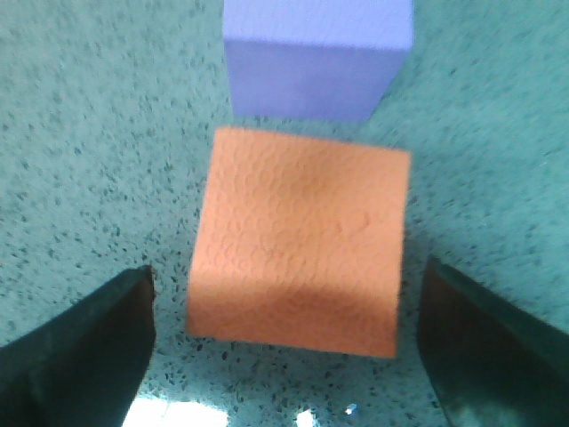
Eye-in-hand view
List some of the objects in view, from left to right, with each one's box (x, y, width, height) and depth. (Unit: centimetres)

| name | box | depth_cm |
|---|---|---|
| orange block | [188, 128, 222, 229] | 12.4 |
| purple block | [223, 0, 190, 121] | 14.4 |

